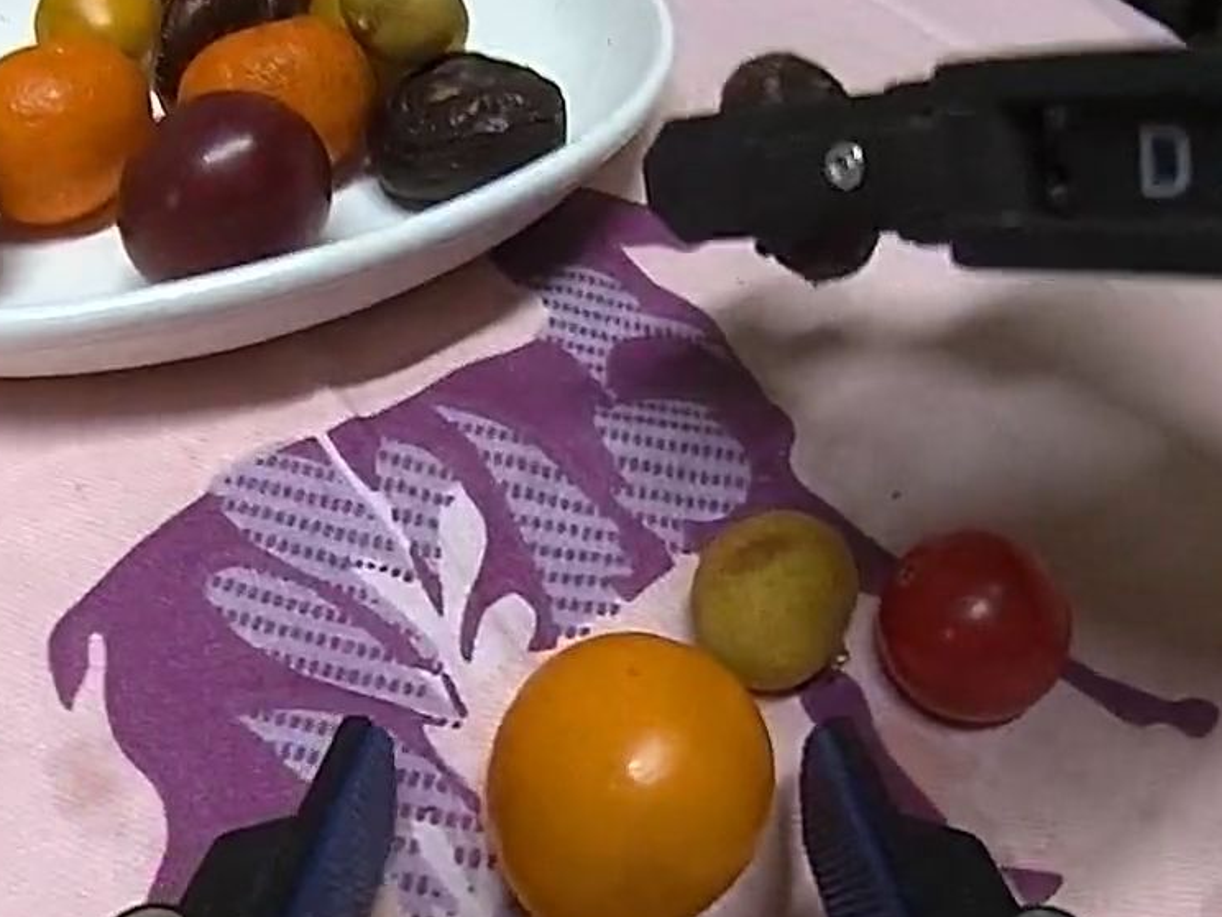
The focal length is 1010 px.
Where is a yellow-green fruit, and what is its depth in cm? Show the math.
Position in the image: (774, 600)
Edge pixels: (692, 580), (849, 622)
Apparent span = √((849 − 692)² + (622 − 580)²) = 163 px
True span ≈ 2.3 cm
Distance = focal length × true span ÷ apparent span = 1010 × 2.3 ÷ 163 = 14.3 cm
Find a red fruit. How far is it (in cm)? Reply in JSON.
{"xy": [974, 625], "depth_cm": 13.4}
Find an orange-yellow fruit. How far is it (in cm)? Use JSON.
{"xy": [629, 789], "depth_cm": 10.5}
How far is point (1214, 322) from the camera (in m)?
0.223
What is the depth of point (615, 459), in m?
0.176
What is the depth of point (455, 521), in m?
0.165
